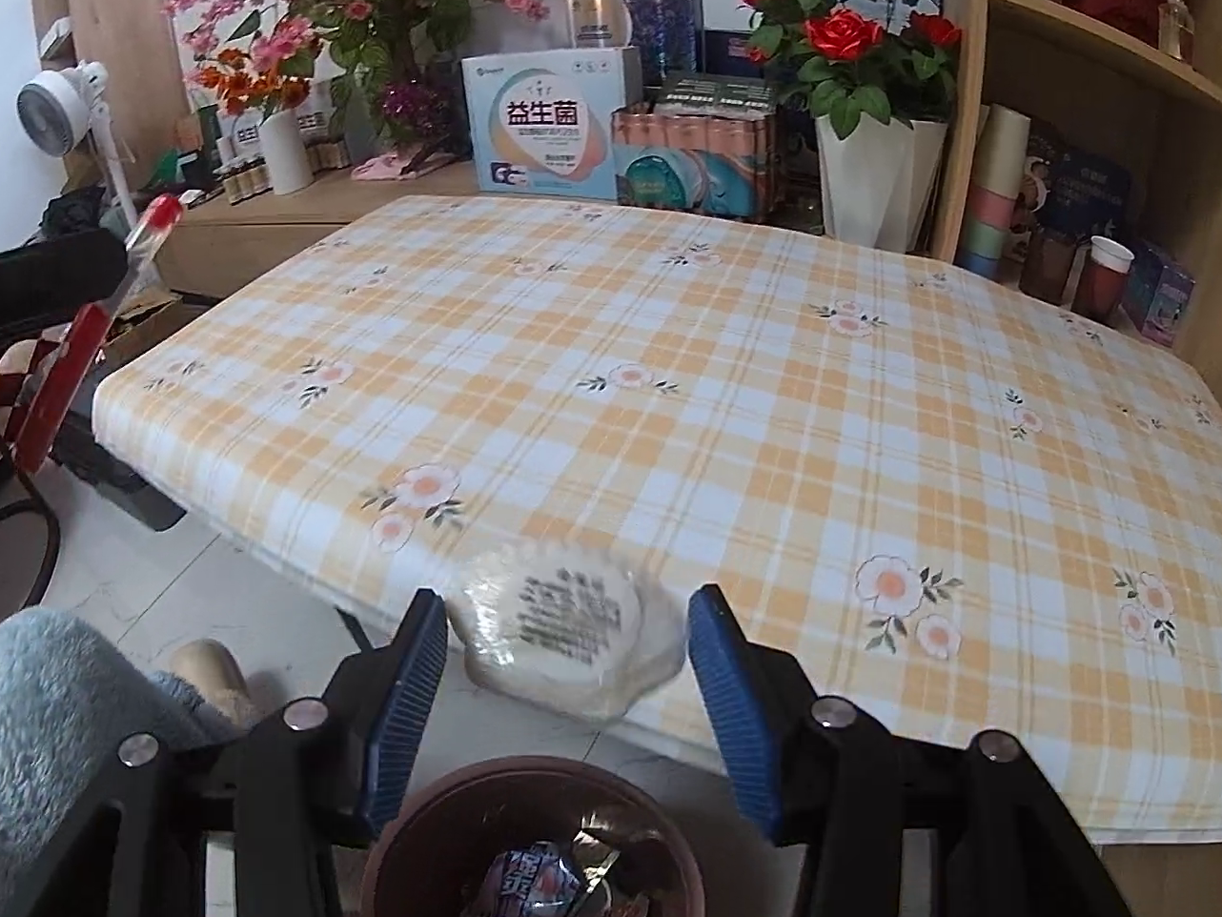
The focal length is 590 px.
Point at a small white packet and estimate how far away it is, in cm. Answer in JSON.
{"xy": [559, 627], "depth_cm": 11.5}
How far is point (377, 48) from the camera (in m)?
0.915
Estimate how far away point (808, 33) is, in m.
0.459
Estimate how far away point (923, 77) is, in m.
0.436
